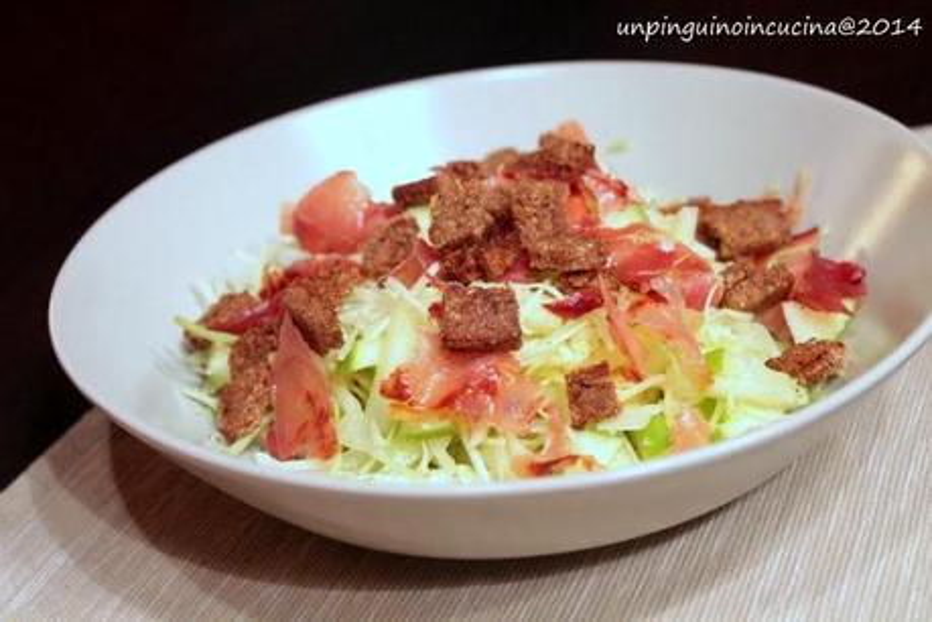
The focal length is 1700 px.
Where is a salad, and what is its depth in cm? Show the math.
Location: (520, 324)
Edges: (185, 348), (861, 293)
Apparent size = sqrt((861 - 185)^2 + (348 - 293)^2) = 678 px
Actual size: about 16.8 cm
Distance = focal length * actual size / apparent size = 1700 * 16.8 / 678 = 42.1 cm
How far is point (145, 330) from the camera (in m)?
0.453
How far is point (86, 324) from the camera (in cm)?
43.1
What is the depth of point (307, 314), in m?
0.420
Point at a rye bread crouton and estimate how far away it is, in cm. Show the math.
Location: (321, 303)
Edges: (307, 342), (338, 263)
Apparent size = sqrt((338 - 307)^2 + (342 - 263)^2) = 85 px
Actual size: about 2.1 cm
Distance = focal length * actual size / apparent size = 1700 * 2.1 / 85 = 42.0 cm
